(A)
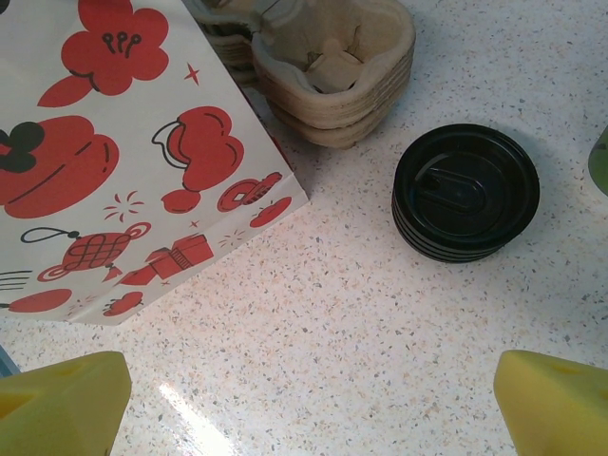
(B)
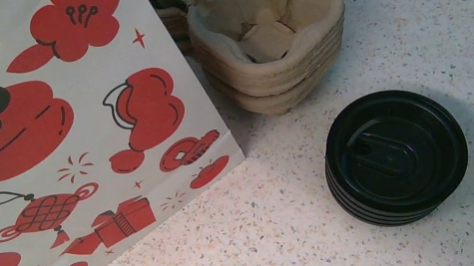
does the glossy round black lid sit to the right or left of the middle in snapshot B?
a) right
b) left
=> a) right
